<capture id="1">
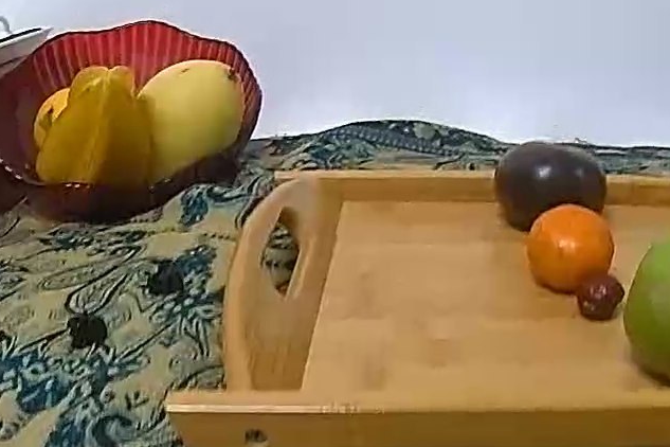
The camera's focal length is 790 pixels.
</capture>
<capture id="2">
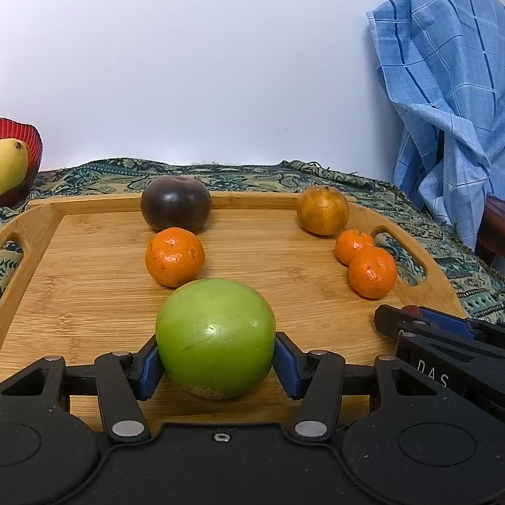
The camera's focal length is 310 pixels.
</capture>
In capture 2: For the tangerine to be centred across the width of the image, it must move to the right.
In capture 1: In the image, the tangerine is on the right.
